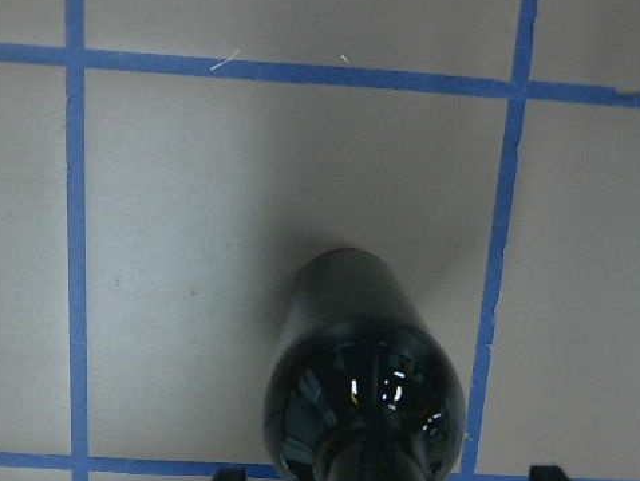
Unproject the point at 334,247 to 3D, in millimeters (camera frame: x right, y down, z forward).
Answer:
(8, 4, 359)

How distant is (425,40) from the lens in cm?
34.0

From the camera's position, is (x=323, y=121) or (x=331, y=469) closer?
(x=331, y=469)

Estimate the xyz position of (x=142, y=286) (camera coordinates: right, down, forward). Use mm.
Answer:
(-103, 27, 363)

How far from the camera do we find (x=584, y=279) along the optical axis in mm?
363

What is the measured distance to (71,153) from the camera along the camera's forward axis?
35.0cm

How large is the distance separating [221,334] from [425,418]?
195mm

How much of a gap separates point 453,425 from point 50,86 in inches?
10.89

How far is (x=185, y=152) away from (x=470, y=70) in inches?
6.45

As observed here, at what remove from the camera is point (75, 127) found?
347 mm

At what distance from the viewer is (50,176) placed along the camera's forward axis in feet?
1.16

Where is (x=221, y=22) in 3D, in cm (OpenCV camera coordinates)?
(-5.2, -11.6, 33.8)

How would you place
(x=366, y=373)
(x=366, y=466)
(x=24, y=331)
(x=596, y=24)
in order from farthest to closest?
1. (x=24, y=331)
2. (x=596, y=24)
3. (x=366, y=373)
4. (x=366, y=466)

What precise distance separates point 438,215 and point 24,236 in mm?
237

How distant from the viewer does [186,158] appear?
0.35 m

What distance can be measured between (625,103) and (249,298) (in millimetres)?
241

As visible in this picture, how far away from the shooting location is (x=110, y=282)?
0.36 metres

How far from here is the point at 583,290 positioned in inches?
14.34

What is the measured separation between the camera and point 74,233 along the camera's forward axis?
35.8 cm

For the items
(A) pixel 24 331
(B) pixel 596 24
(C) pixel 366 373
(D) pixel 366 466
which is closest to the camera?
(D) pixel 366 466

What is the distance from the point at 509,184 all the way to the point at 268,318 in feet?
0.53

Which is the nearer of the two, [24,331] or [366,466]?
[366,466]
